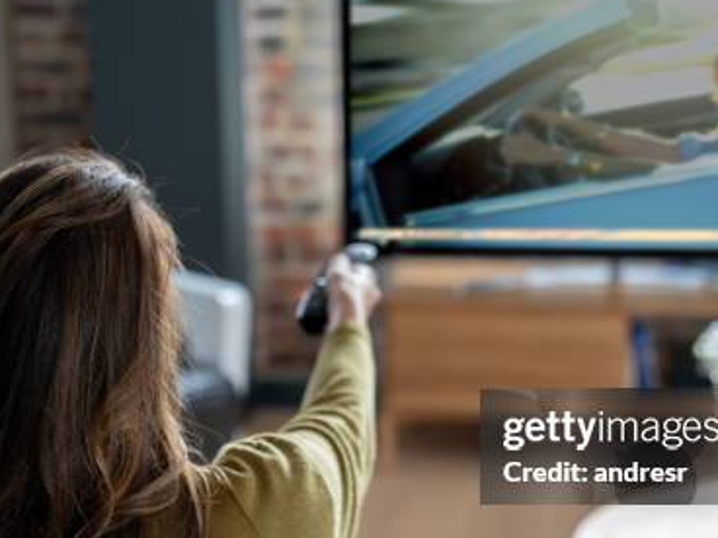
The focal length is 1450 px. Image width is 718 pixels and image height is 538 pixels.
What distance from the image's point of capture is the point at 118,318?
113cm

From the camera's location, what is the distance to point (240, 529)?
3.86ft

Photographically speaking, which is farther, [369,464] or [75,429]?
[369,464]

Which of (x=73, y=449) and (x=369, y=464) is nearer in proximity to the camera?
(x=73, y=449)

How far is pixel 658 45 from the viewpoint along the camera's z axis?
1798mm

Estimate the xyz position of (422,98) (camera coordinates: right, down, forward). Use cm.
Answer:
(8, -22, 184)

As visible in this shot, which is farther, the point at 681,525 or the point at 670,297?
the point at 670,297

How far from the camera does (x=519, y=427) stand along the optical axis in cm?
154

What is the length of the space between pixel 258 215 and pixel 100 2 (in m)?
0.76

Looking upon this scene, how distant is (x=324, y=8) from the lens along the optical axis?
4.13m

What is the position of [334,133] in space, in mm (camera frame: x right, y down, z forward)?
(-71, -393, 4210)

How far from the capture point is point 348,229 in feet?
6.12

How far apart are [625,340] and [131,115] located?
1505mm

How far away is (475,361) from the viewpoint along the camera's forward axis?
3.79 metres

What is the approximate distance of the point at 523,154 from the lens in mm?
1820

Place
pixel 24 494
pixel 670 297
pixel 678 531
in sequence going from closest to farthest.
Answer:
pixel 24 494
pixel 678 531
pixel 670 297

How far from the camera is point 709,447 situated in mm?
1722

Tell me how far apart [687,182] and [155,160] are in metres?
2.48

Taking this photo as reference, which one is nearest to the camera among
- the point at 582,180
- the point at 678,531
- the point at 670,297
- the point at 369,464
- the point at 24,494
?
the point at 24,494

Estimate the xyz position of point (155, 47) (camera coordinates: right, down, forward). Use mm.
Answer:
(-563, -611, 4024)

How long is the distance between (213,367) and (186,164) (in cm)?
85

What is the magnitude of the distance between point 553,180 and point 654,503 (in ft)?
2.31

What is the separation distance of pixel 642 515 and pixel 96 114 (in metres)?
2.27
